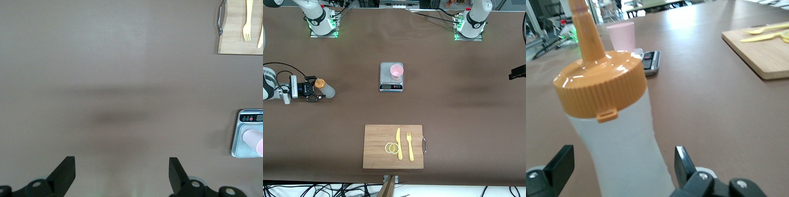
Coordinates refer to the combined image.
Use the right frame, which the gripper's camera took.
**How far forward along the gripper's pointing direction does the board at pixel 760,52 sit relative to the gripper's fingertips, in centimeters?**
I'd say 26.8 centimeters.

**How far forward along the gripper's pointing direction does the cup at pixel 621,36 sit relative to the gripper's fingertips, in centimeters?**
I'd say 35.1 centimeters.

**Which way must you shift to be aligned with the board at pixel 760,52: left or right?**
Pretty sure it's right.

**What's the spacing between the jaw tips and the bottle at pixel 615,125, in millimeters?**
The gap is 82 millimeters.

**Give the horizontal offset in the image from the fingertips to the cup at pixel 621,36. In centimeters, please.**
About 2.9 centimeters left, I think.

